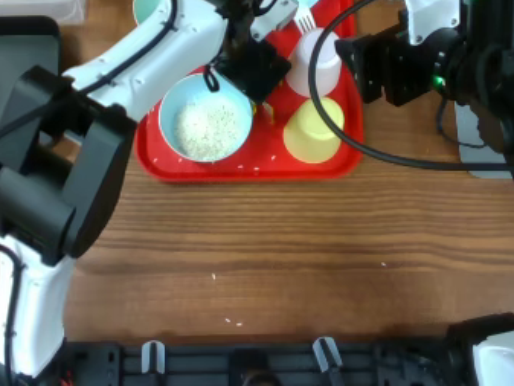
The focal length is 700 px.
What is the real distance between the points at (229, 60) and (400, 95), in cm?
21.8
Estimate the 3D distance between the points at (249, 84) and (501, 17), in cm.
34.7
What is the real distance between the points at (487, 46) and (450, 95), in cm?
7.4
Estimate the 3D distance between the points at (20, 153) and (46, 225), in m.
0.056
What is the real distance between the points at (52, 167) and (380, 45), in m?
0.307
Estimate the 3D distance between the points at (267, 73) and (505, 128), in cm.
38.0
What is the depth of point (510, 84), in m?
0.533
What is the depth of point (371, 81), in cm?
64.9
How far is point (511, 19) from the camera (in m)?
0.511
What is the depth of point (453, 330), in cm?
71.9
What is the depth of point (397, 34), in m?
0.631
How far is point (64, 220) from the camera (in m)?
0.507
